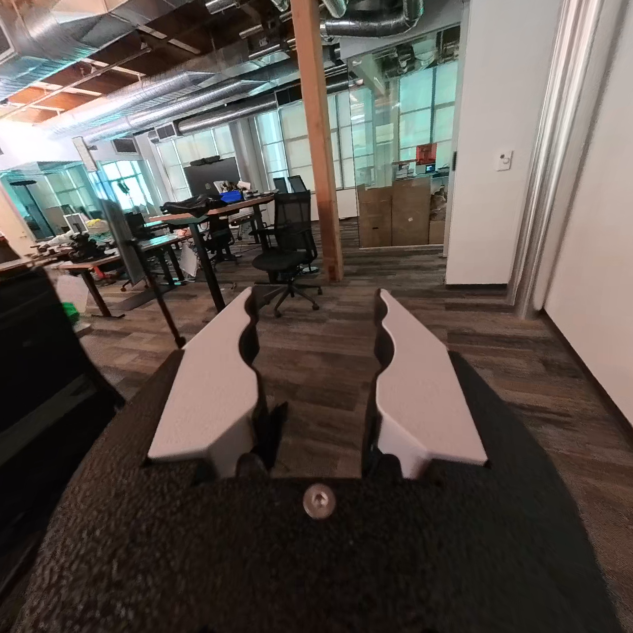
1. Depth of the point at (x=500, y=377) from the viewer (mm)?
1561 millimeters
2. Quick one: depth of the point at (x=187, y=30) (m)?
3.735 meters
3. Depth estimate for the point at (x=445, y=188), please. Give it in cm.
385.7 centimeters
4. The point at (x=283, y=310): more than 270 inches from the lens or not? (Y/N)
N
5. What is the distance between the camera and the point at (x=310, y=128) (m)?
2.581 meters
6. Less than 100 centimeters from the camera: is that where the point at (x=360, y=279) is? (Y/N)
N
